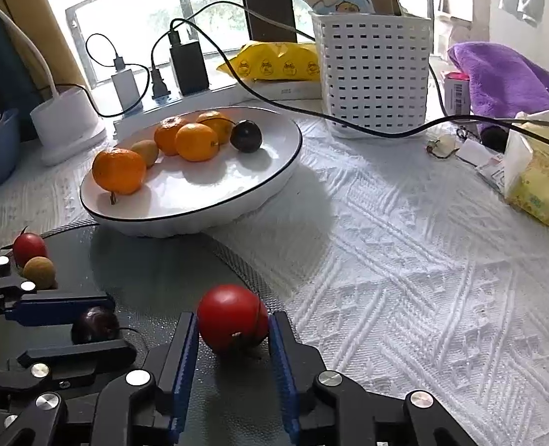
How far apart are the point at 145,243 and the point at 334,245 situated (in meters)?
0.12

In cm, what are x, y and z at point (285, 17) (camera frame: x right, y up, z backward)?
(2.6, 29.6, -37.1)

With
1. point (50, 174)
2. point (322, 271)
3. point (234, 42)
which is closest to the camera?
point (322, 271)

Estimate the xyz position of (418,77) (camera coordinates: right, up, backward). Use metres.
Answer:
(0.129, 0.126, -0.226)

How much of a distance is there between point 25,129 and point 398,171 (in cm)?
57.2

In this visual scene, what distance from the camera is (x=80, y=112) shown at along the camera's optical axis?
1.134 ft

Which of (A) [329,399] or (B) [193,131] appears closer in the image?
(A) [329,399]

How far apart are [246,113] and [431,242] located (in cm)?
20.0

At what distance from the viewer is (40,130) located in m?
0.33

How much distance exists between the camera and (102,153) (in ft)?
0.67

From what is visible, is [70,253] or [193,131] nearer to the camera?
[70,253]

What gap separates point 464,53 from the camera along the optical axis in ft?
0.83

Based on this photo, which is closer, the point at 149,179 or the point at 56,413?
the point at 56,413

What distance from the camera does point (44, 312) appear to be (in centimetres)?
11.5

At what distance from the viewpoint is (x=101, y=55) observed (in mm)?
1578

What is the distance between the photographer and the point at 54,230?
217 millimetres

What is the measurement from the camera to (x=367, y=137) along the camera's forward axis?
0.27 metres

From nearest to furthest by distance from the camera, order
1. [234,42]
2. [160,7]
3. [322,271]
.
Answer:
[322,271] → [160,7] → [234,42]

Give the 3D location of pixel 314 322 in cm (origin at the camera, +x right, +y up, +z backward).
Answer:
(2.0, -4.8, -14.4)

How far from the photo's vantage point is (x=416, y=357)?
0.400 ft

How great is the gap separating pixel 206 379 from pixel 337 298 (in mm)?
76

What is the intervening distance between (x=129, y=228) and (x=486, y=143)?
1.010ft

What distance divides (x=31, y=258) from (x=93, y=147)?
22.1cm
